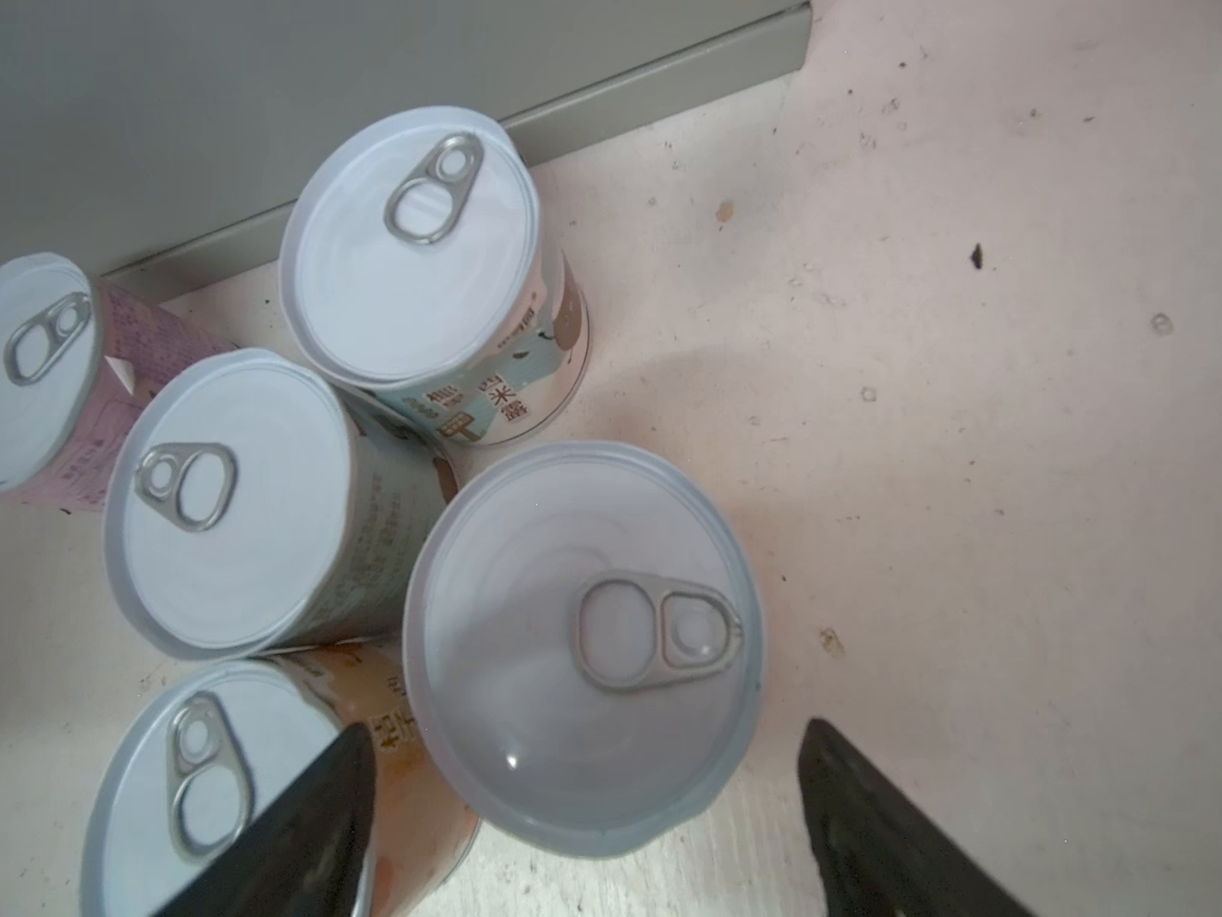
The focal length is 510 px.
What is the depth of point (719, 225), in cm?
18.0
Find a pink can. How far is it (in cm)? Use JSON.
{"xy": [50, 364], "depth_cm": 15.6}
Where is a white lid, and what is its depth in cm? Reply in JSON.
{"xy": [391, 307], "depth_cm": 13.3}
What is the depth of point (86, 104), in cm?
15.4
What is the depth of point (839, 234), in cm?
17.0
